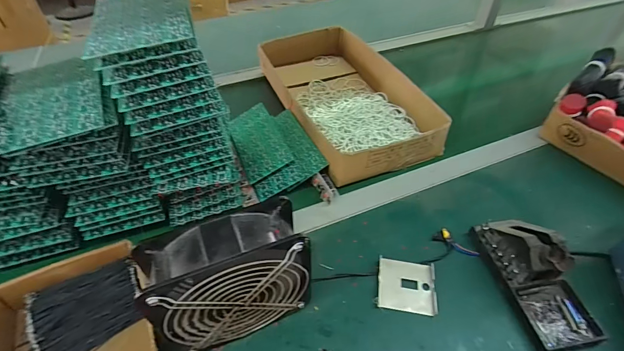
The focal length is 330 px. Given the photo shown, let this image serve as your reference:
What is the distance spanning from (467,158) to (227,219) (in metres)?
0.47

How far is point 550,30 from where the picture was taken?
103.8 cm

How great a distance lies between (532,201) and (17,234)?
2.407 ft

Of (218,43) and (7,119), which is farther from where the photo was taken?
(218,43)

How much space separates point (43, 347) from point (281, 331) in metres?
0.25

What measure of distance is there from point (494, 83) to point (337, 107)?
0.83 m

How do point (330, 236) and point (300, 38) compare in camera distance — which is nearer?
point (330, 236)

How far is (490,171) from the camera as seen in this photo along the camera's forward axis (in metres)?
0.58

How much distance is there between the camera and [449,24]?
3.912 feet

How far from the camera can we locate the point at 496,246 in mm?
432

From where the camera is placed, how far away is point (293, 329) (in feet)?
1.25

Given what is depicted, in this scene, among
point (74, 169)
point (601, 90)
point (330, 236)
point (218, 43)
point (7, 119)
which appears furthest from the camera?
point (218, 43)

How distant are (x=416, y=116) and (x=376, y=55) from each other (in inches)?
7.47

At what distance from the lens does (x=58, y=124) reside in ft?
1.10

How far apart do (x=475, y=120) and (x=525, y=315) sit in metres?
1.14

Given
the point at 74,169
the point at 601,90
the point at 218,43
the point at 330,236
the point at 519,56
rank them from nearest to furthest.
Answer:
the point at 74,169
the point at 330,236
the point at 601,90
the point at 218,43
the point at 519,56

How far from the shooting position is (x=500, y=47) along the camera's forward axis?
114.8cm

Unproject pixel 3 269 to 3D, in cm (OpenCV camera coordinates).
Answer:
(-40.9, 12.5, 44.2)

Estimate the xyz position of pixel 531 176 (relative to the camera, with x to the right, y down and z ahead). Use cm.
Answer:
(38.0, 0.1, 57.8)

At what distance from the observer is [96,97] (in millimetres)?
373

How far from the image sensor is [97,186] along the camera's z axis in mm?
436

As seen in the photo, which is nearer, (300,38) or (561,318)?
(561,318)

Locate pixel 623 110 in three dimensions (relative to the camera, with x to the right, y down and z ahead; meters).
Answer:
(0.548, -0.114, 0.587)
